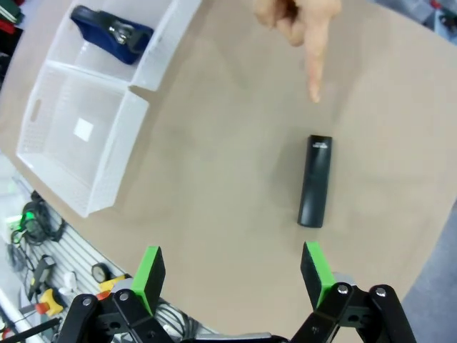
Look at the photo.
Question: What is the real-world size of the stapler at its longest (inches)?
Answer: 4.4

Question: 0.8 inches of clearance, enough for the stapler?
Answer: no

Question: How far does the camera sit from the stapler (inches)?
Answer: 11.7

Question: Camera-to-pouch range (inches)?
Answer: 13.0

